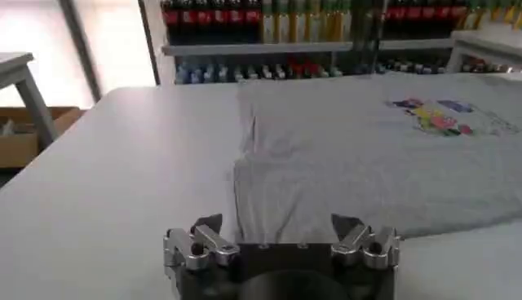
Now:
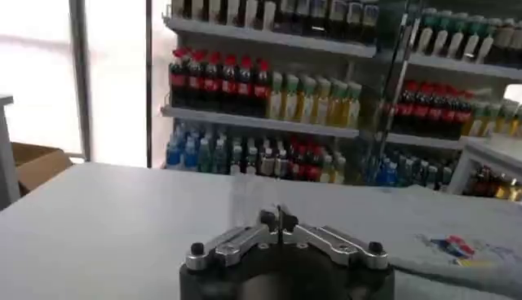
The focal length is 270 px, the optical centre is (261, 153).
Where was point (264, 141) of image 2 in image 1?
[263, 66]
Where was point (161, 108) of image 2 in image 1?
[162, 48]
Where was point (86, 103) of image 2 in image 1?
[87, 58]
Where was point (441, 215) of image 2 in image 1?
[407, 88]
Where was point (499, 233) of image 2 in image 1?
[450, 94]
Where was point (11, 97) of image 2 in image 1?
[30, 54]
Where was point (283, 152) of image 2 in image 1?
[282, 75]
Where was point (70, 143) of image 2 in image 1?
[83, 100]
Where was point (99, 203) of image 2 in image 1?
[143, 108]
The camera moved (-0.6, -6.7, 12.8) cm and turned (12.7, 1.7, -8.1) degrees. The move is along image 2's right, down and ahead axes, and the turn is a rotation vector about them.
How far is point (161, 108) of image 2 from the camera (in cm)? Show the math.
Same point in image 1: (162, 48)
Lens distortion: small
Corrected for the turn = (162, 48) rotated by (-12.7, -1.7, 8.1) degrees = (170, 99)
Disparity in x = 170 − 161 = 9 px, too small to triangulate
Depth ≈ 115.8 cm
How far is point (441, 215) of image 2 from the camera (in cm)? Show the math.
Same point in image 1: (407, 88)
Lens distortion: small
Corrected for the turn = (407, 88) rotated by (-12.7, -1.7, 8.1) degrees = (397, 169)
Disparity in y = 169 − 215 = -46 px
Pixels from centre = 169 − 153 = 16 px
Depth = (focal length × move down − pixels from centre × move ahead) ÷ disparity = (270 × (-6.7) − 16 × 12.8) ÷ (-46) = (-1809 − 204.8) ÷ (-46) = -2013.8 ÷ (-46) = 43.8 cm
